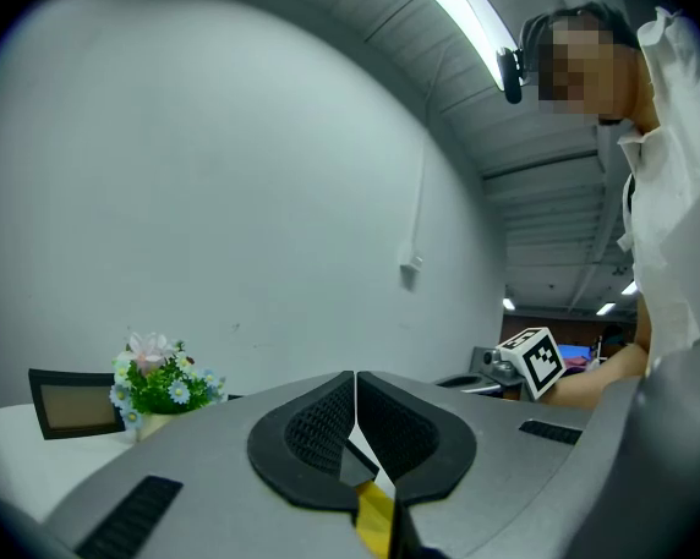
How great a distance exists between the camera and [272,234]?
0.443 meters

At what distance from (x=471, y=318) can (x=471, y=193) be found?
0.962 meters

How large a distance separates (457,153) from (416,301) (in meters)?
1.232

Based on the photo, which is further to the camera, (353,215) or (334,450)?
(353,215)

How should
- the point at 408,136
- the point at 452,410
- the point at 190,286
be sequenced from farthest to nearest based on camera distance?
1. the point at 408,136
2. the point at 190,286
3. the point at 452,410

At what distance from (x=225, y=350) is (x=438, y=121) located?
1716mm

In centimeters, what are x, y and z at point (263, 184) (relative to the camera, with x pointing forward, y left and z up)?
(42.6, 22.3, 24.8)

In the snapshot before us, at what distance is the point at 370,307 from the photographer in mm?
621

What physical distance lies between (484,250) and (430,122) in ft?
3.466

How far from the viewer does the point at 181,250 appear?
1.062 feet

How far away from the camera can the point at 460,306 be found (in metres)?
1.044

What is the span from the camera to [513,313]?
387.6 cm

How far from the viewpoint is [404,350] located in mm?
727

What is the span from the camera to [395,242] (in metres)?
0.698

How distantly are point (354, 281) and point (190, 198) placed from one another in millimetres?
497

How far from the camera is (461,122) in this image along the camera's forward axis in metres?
1.053

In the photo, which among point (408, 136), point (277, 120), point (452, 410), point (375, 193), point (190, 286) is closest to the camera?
point (452, 410)

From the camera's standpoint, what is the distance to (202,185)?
0.342 m

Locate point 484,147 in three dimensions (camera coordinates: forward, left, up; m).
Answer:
(1.171, -1.133, 1.127)

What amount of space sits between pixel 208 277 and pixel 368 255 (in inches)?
18.50

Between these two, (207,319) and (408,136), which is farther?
(408,136)

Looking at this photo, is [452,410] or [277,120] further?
[277,120]

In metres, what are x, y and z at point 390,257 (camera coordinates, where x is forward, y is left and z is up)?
(0.681, -0.153, 0.083)
